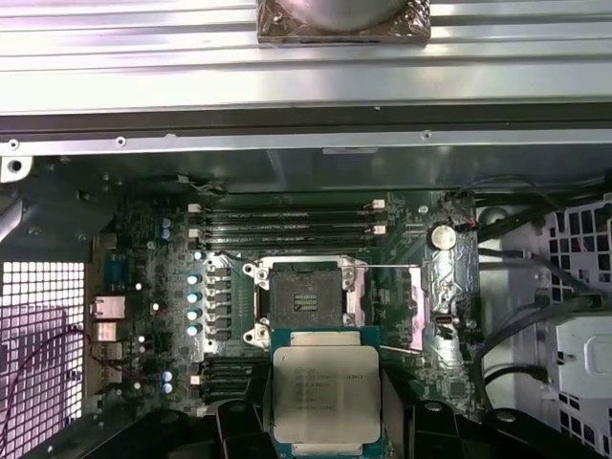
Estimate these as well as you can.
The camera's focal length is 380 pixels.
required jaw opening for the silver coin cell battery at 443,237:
22 millimetres
